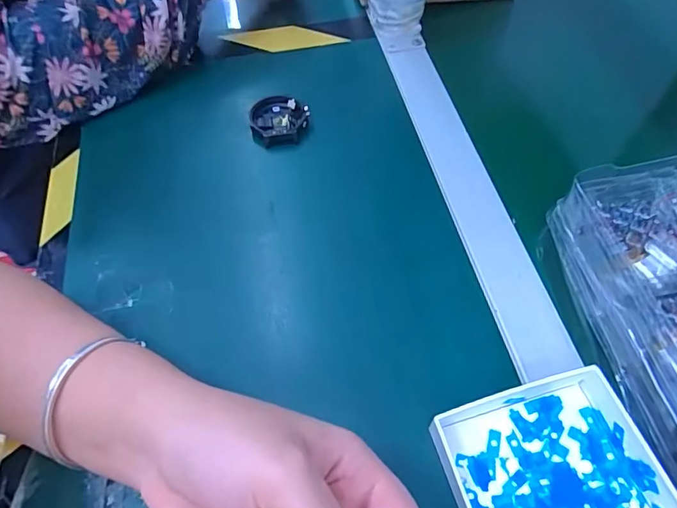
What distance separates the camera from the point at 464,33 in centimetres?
56.0

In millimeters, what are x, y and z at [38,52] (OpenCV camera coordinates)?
(-241, -162, 381)

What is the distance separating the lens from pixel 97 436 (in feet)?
0.668

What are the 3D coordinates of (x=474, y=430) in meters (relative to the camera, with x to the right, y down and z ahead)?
(0.078, 0.101, 0.271)

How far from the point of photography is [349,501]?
0.194m

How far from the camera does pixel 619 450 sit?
261mm

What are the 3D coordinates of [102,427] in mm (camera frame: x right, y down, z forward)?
(-101, 74, 202)

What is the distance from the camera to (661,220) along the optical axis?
0.963 ft

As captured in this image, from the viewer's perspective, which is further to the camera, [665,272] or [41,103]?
[41,103]

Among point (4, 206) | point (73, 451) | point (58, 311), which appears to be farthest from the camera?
point (4, 206)

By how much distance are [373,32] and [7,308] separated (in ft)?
1.344

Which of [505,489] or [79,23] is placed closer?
[505,489]

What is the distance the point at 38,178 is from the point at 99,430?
1.581 ft

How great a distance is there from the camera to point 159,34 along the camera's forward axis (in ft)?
1.358

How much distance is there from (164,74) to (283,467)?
1.311 feet

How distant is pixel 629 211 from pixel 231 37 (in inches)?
15.63

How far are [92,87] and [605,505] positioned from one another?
1.551 ft

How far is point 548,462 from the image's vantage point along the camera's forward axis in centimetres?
26.0

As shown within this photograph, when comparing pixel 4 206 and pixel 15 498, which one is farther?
pixel 4 206

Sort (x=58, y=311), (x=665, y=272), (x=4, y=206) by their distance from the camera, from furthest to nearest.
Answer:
(x=4, y=206) > (x=665, y=272) > (x=58, y=311)

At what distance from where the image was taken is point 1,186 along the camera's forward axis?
0.584m

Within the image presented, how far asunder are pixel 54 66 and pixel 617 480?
0.484 meters

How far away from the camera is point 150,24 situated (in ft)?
1.356
